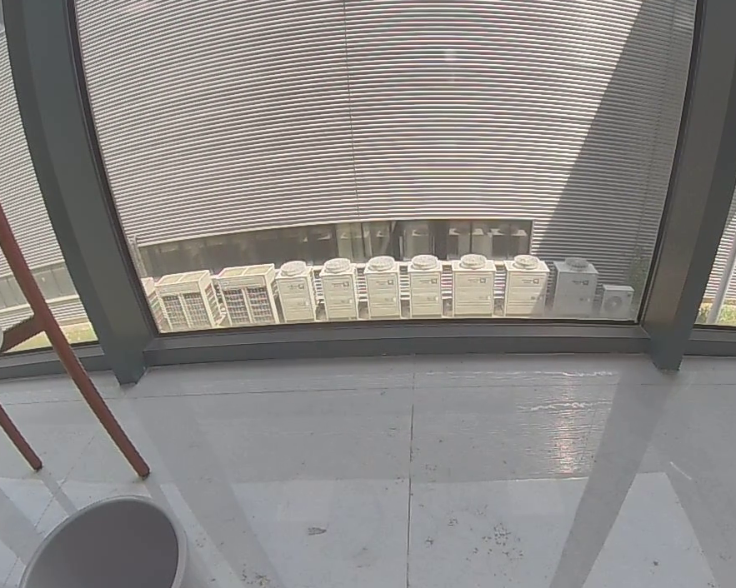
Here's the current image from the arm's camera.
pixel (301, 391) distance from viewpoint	1028 millimetres
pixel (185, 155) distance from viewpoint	1071 millimetres
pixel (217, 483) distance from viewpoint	792 millimetres
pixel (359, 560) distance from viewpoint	599 millimetres
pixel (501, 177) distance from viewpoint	1001 millimetres
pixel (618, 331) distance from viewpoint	1046 millimetres
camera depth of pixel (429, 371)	1046 millimetres
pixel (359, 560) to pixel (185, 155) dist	991 millimetres
